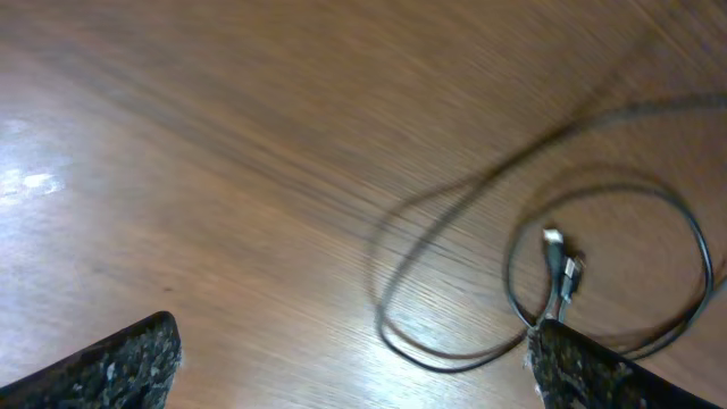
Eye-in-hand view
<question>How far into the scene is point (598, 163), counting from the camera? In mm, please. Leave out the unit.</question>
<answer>203</answer>
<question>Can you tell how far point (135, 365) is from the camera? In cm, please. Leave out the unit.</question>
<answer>7.6</answer>
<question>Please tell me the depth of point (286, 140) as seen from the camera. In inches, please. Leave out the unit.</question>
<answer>7.3</answer>
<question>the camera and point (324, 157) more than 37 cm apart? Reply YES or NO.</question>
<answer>NO</answer>
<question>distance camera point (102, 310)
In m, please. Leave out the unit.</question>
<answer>0.217</answer>
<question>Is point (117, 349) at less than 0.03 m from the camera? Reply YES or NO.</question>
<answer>NO</answer>
